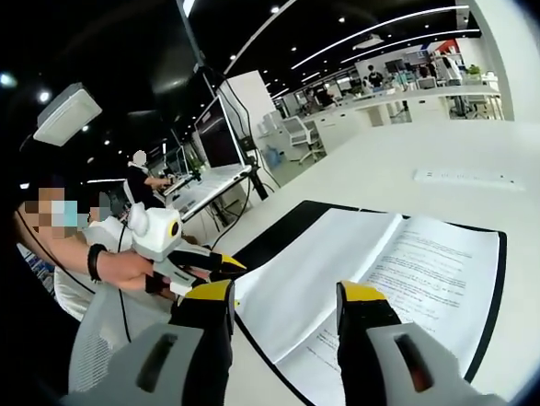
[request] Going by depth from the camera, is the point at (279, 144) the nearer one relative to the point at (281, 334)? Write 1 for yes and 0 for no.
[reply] 0
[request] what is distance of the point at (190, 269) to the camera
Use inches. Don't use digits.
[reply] twelve inches
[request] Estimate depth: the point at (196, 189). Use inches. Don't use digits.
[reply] twenty-eight inches
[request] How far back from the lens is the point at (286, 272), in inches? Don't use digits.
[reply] twelve inches
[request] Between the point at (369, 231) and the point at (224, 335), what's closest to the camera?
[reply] the point at (224, 335)
